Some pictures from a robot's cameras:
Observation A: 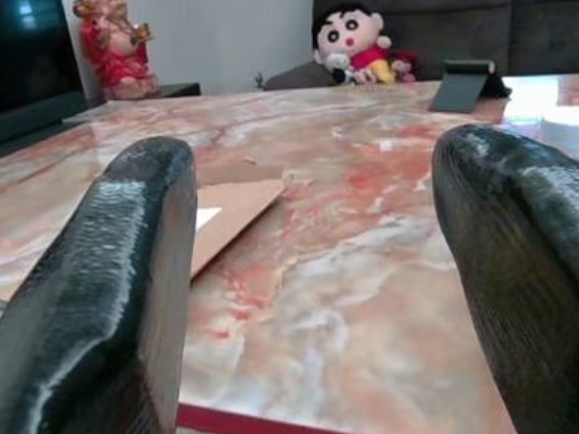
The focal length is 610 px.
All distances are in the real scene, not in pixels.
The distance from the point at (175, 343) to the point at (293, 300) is 14.1 inches.
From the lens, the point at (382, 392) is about 12.9 inches away.
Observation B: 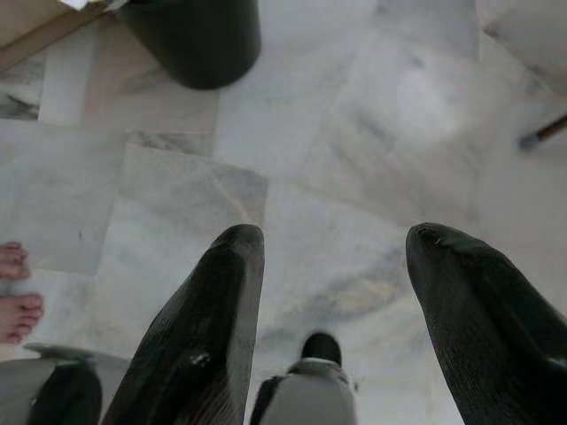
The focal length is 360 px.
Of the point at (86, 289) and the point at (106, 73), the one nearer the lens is the point at (86, 289).
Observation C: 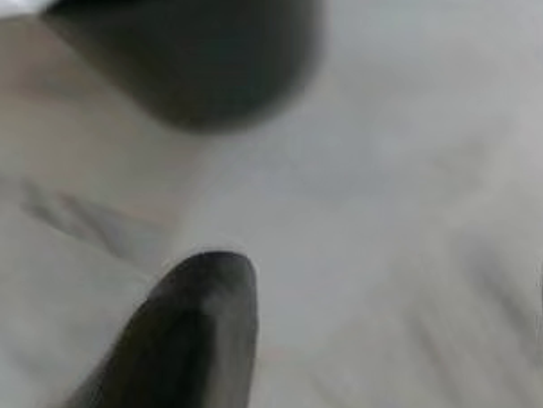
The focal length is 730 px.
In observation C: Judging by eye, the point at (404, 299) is 27.2 inches from the camera.
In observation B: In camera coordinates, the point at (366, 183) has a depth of 28.6 inches.
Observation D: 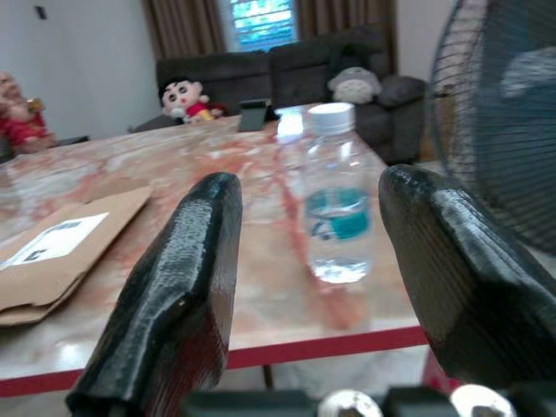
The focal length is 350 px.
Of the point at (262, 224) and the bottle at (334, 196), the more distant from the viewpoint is the point at (262, 224).
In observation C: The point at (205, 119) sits 30.2 inches from the camera.
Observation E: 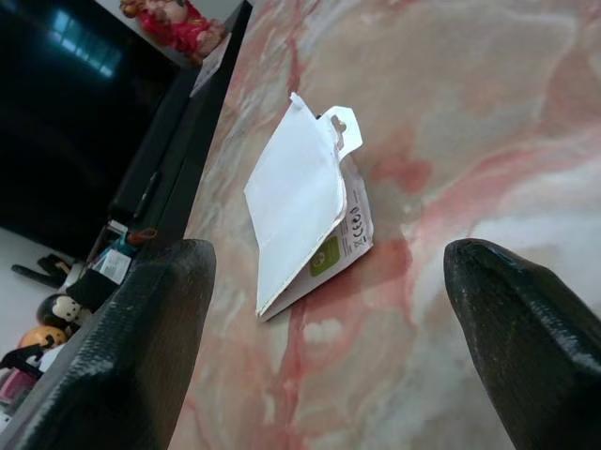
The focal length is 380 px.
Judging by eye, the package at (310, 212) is 8.1 inches from the camera.
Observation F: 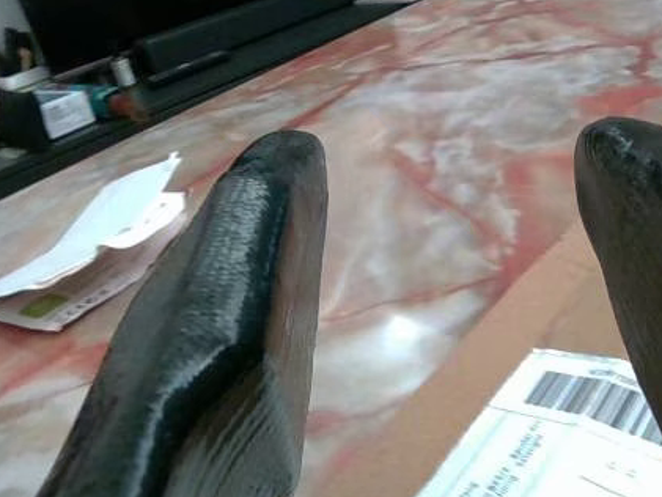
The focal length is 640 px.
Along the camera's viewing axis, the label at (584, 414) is 7.5 inches out.
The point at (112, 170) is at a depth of 20.9 inches.
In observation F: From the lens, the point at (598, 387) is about 7.7 inches away.
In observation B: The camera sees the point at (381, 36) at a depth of 32.7 inches.
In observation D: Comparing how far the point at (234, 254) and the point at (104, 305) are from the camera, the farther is the point at (104, 305).
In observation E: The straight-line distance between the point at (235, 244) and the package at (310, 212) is 4.6 inches.
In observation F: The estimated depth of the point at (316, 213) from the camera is 3.4 inches.
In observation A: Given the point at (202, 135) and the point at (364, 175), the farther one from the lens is the point at (202, 135).
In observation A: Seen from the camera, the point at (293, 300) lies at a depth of 16.8 inches.
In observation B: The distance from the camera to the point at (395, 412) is 24.4 inches.
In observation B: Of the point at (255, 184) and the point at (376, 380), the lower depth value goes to the point at (376, 380).
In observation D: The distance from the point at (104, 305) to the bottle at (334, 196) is 8.9 inches.
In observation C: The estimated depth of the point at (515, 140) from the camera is 28.9 inches.
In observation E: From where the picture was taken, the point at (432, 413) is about 5.2 inches away.
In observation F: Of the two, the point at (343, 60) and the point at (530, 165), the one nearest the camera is the point at (530, 165).
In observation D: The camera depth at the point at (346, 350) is 9.6 inches.
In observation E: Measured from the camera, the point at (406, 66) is 9.9 inches away.
